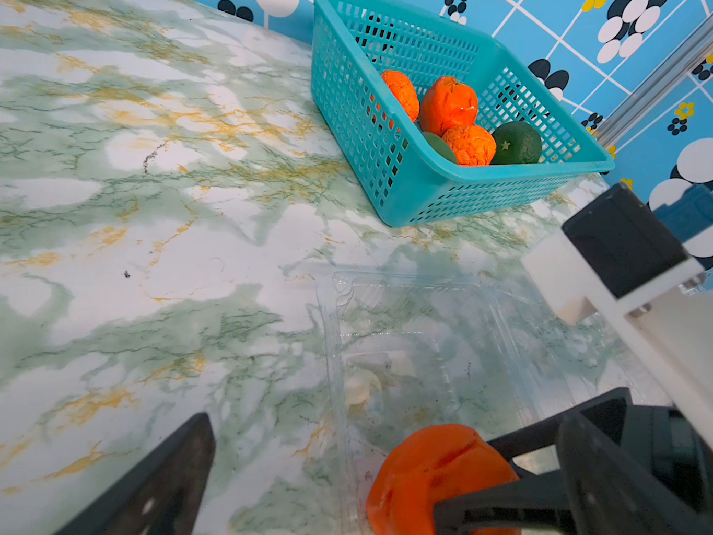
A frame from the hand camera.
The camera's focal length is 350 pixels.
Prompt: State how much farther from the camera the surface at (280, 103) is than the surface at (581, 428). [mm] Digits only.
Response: 281

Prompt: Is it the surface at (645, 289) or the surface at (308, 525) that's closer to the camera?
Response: surface at (645, 289)

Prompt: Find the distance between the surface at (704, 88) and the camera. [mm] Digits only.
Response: 599

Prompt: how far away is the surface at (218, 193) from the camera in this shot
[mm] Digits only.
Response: 276

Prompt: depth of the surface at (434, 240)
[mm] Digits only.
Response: 359

